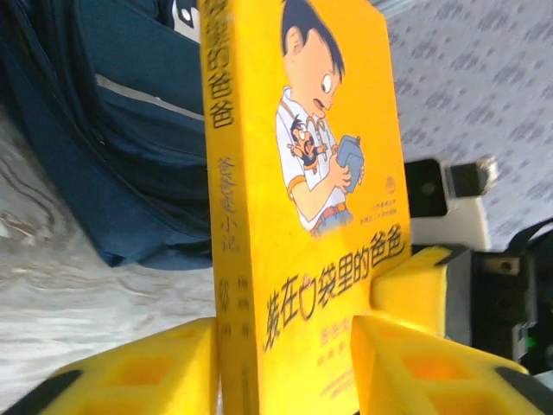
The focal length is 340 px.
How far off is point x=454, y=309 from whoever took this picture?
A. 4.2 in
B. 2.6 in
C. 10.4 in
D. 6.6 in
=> D
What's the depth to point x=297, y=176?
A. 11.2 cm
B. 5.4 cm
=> A
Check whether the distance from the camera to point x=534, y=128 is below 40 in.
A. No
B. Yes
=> B
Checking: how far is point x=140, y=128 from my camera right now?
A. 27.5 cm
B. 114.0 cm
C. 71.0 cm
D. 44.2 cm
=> A
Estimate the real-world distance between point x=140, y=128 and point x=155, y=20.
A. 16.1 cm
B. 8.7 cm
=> A
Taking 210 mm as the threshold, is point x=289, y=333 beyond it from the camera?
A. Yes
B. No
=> B
